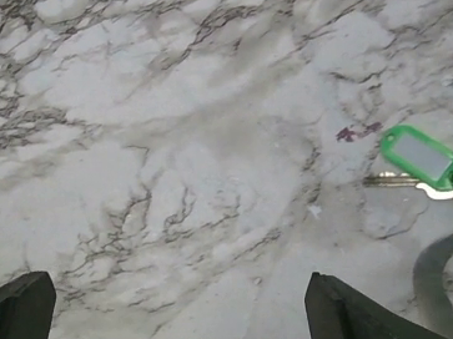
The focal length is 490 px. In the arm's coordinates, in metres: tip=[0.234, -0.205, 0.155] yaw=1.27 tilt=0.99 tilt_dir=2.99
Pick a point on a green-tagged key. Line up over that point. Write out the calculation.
Green-tagged key: pixel (412, 150)
Spot straight below the gripper: (243, 279)
Gap right in the picture ≈ 0.095 m
Gap up in the picture ≈ 0.071 m
Picture right, in the arm's axes = (cos(yaw), sin(yaw)) = (cos(1.27), sin(1.27)) = (0.296, 0.955)
Picture up, in the arm's axes = (-sin(yaw), cos(yaw)) = (-0.955, 0.296)
Move = gap right × picture right + gap up × picture up = 0.095 × (0.296, 0.955) + 0.071 × (-0.955, 0.296) = (-0.040, 0.112) m
Target = tip + move = (0.234, -0.205) + (-0.040, 0.112) = (0.194, -0.093) m
Distance to move = √((-0.040)² + 0.112²) = 0.119 m
Lined up before moving (within 0.02 m)? 0.119 ≥ 0.02, so no
